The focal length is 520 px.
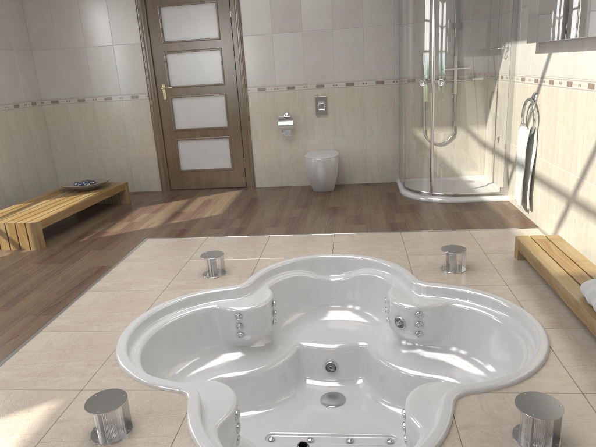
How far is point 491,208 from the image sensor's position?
4.35 m

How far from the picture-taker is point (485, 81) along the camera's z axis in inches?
169

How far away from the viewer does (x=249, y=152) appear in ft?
18.2

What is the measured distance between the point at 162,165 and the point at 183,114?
60cm

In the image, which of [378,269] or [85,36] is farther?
[85,36]

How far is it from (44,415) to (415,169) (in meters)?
3.67

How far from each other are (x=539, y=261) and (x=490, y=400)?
1177 millimetres

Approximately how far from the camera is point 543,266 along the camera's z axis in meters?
2.78

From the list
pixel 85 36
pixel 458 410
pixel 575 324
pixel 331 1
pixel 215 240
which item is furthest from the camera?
pixel 85 36

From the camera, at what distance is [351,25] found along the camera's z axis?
16.7 ft

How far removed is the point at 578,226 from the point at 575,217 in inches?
2.8

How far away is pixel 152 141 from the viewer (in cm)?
564

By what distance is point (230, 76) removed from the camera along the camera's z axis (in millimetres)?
5364

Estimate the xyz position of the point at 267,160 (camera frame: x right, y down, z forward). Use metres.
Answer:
(-0.33, -0.68, 5.57)

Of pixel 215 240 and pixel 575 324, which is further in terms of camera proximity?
pixel 215 240

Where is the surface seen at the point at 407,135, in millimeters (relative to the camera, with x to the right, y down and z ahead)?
(1019, -814, 4795)

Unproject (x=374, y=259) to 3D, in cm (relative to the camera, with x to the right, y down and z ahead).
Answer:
(50, 24, 334)

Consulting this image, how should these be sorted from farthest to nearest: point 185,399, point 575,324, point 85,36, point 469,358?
point 85,36, point 469,358, point 575,324, point 185,399

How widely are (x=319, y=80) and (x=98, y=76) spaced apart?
2348mm

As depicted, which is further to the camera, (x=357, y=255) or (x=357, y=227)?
(x=357, y=227)

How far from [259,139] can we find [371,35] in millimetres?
1549

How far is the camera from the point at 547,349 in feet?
7.28

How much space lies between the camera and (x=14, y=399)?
2136 millimetres
